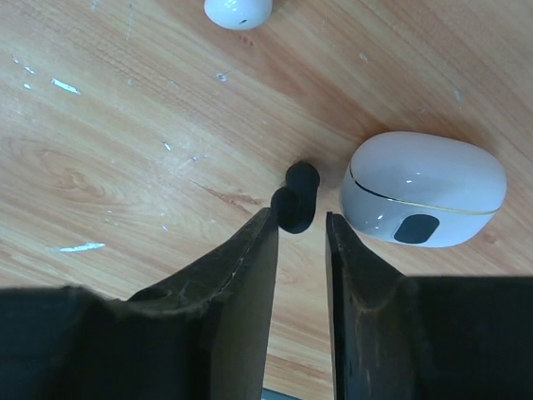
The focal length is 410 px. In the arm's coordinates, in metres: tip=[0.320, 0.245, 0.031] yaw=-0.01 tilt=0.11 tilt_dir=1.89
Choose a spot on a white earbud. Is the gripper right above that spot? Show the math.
White earbud: pixel (238, 6)
Where the gripper would land: (299, 219)
Gap right in the picture ≈ -0.012 m
Gap up in the picture ≈ 0.077 m
Picture right, in the arm's axes = (cos(yaw), sin(yaw)) = (cos(-0.01), sin(-0.01)) = (1.000, -0.010)
Picture up, in the arm's axes = (-sin(yaw), cos(yaw)) = (0.010, 1.000)
Move = gap right × picture right + gap up × picture up = -0.012 × (1.000, -0.010) + 0.077 × (0.010, 1.000) = (-0.011, 0.077) m
Goal = tip + move = (0.320, 0.245) + (-0.011, 0.077) = (0.309, 0.322) m
Distance to move = √((-0.011)² + 0.077²) = 0.078 m
Lined up (within 0.02 m)? 0.078 ≥ 0.02, so no
